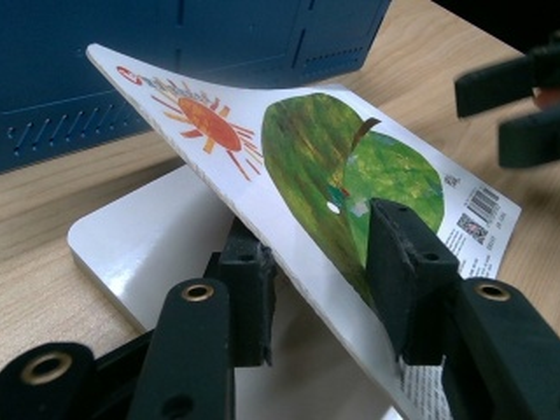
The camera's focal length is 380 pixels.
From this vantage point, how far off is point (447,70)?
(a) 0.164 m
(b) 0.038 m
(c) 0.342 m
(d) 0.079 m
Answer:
c
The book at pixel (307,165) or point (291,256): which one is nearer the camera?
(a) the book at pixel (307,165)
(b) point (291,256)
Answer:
b
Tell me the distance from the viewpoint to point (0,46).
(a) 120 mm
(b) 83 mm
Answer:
a
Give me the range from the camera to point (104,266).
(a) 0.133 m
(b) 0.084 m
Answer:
a
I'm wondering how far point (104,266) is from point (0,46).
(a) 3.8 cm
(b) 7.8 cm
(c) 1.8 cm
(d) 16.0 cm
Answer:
b
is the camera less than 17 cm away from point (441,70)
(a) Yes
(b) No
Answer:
b
